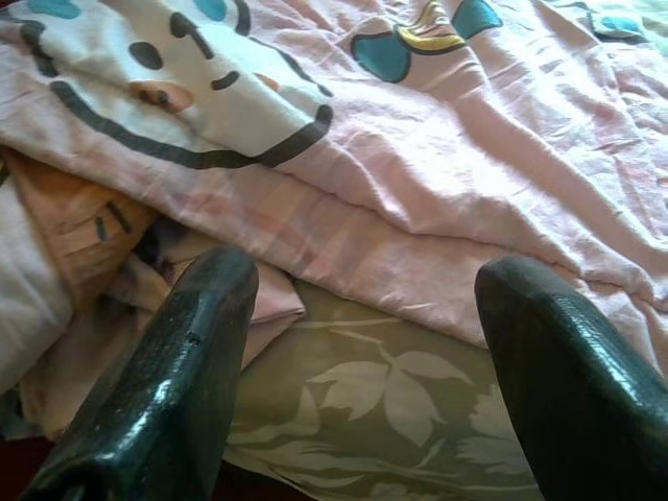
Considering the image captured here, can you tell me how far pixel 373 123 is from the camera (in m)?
0.275

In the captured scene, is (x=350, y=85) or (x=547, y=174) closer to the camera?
(x=547, y=174)

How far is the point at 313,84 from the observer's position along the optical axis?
10.81 inches

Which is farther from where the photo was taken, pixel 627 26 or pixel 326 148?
pixel 627 26

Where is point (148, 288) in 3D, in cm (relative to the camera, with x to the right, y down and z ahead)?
(-10.5, 2.2, 23.4)

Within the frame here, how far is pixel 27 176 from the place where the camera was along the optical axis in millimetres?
202

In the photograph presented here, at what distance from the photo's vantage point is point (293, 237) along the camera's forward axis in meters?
0.241

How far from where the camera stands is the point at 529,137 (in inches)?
10.63

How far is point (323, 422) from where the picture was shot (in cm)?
25.5

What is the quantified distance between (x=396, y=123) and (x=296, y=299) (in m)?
0.136

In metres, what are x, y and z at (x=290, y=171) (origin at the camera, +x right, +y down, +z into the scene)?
(-0.026, -0.045, 0.242)

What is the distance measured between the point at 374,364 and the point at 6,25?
26.9cm

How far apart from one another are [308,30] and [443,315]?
0.817ft

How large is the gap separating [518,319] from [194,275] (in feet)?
0.208

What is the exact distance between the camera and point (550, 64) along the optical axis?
32.2cm

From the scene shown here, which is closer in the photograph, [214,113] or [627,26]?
[214,113]

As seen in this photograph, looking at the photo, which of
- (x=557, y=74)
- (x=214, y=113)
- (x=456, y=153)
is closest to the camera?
(x=214, y=113)

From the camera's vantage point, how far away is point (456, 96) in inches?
12.13

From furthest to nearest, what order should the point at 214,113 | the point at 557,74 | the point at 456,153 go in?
1. the point at 557,74
2. the point at 456,153
3. the point at 214,113

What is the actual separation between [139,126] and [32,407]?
0.563 feet

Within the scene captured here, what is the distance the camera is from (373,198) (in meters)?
0.243

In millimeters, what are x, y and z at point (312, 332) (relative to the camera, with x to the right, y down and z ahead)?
(-14, 48, 245)
